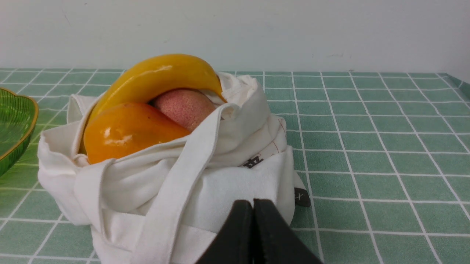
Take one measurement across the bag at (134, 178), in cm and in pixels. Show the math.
Real span ≈ 21.4 cm
Opposite edges: (48, 192), (292, 154)
Span in the image = √((292 − 48)² + (192 − 154)²) = 247 px
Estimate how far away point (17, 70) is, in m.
0.595
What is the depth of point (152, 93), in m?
0.339
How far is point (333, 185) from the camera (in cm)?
35.7
